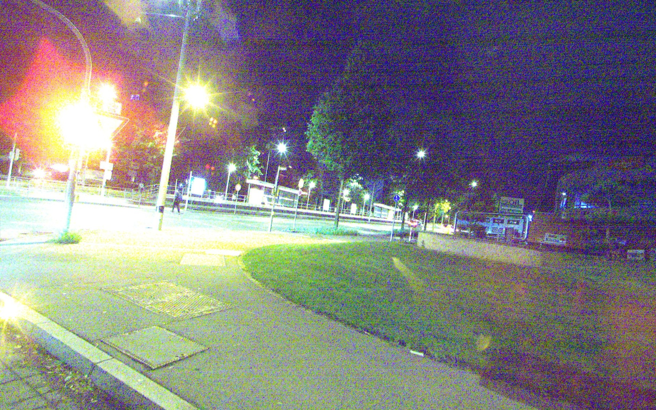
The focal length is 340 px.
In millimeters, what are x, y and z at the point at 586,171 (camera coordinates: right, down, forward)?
(35783, -5695, 47014)

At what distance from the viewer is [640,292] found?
20.0 ft

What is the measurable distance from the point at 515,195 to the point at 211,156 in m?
55.3

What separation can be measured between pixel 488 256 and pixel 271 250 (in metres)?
5.67

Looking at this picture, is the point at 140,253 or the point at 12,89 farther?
the point at 12,89

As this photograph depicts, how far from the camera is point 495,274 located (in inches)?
246

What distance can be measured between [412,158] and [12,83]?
48.3 m

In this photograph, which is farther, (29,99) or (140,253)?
(29,99)

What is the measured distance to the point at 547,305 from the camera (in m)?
5.13

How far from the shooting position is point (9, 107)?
39.9 metres

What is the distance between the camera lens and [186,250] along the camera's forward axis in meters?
8.94

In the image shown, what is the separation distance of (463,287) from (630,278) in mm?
4682

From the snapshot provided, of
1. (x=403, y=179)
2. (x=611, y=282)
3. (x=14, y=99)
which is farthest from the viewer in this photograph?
(x=14, y=99)

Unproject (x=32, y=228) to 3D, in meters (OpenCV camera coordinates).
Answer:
(-9.35, 0.44, 10.62)

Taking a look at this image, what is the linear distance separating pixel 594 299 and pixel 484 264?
69.4 inches

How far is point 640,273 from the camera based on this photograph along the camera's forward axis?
844cm

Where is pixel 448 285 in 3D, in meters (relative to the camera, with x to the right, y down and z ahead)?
(2.02, 1.17, 5.73)

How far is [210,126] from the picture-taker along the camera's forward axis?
73.4 meters

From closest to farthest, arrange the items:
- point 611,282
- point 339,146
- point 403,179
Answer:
point 611,282 < point 339,146 < point 403,179

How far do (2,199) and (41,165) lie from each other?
140 ft

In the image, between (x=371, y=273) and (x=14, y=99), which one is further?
(x=14, y=99)

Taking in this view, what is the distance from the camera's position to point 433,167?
3471 centimetres

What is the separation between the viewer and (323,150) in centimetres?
2596
